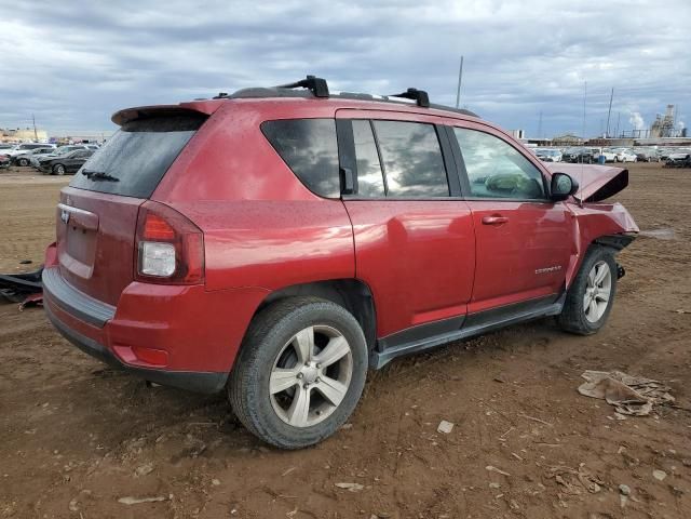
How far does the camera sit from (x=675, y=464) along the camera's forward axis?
2.91 metres

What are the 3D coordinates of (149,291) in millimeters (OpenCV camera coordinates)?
(-891, 145, 2547)

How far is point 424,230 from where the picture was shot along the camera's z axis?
3.33 metres

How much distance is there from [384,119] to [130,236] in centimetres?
163

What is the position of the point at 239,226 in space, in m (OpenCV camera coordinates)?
(-0.50, -0.15, 2.63)

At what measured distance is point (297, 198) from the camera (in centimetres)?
289

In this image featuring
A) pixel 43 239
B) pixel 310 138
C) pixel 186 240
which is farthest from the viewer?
pixel 43 239

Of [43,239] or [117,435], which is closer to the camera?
[117,435]

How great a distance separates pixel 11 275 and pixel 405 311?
4.78 metres

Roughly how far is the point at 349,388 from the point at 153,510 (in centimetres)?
115

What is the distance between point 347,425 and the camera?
10.9 feet

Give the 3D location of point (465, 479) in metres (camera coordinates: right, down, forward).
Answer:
(0.60, 1.09, 2.78)

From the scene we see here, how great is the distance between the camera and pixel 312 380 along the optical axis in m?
2.99

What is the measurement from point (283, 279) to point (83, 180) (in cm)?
145

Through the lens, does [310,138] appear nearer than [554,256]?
Yes

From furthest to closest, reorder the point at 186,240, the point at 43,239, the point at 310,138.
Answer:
1. the point at 43,239
2. the point at 310,138
3. the point at 186,240

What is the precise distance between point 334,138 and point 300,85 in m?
0.45

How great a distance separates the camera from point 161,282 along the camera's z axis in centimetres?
254

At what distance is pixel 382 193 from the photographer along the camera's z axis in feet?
10.7

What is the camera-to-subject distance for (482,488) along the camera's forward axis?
107 inches

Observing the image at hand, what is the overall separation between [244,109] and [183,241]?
0.81 metres

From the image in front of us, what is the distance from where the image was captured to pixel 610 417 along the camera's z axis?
341cm

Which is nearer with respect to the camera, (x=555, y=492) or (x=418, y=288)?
(x=555, y=492)
